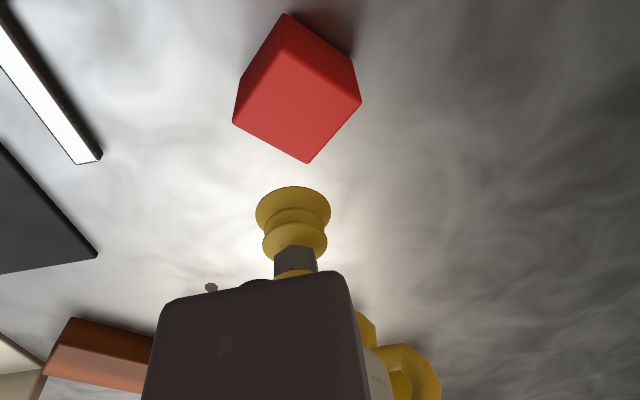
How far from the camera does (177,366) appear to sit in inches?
2.32

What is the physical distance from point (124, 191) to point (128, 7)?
0.358 feet

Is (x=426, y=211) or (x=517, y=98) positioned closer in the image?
(x=517, y=98)

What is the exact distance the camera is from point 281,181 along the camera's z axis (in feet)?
0.804

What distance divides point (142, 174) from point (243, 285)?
0.190m

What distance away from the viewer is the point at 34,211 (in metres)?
0.243

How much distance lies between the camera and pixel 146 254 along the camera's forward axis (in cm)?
28.4

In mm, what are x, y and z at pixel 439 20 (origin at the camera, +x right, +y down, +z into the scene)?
(54, -81, 185)

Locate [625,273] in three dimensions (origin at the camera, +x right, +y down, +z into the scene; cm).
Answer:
(24.5, 5.9, 32.9)

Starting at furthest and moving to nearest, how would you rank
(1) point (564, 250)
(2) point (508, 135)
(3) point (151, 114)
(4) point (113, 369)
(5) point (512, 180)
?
(4) point (113, 369)
(1) point (564, 250)
(5) point (512, 180)
(2) point (508, 135)
(3) point (151, 114)

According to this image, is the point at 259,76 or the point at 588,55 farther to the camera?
the point at 588,55

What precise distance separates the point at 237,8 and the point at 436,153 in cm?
13.1

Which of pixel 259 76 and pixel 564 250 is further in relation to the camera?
pixel 564 250

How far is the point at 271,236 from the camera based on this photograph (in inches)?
4.75

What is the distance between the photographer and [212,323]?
63mm

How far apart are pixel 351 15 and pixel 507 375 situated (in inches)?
16.96

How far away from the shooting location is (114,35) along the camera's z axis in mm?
182

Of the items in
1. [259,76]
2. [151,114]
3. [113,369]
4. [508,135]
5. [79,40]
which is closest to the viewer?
[259,76]

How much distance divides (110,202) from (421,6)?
205 mm

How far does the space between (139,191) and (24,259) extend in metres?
0.102

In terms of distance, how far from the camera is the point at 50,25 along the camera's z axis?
17.8 centimetres

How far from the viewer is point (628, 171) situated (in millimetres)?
254

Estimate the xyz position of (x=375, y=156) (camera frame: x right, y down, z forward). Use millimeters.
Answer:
(32, -25, 236)
